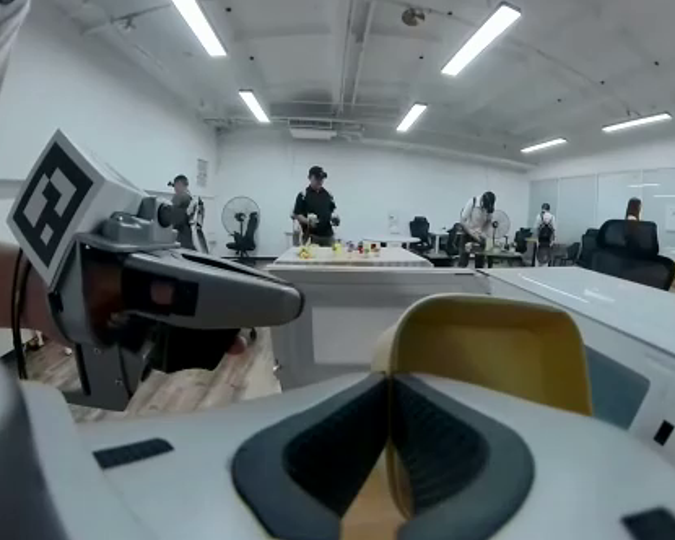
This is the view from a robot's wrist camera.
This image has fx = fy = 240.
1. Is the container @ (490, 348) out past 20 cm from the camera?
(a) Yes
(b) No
b
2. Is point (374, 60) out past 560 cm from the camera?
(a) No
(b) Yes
a
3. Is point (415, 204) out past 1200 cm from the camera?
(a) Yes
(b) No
b
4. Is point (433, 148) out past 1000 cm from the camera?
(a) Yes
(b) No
b
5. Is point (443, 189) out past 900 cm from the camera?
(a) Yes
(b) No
b
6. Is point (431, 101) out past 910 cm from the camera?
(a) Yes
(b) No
b
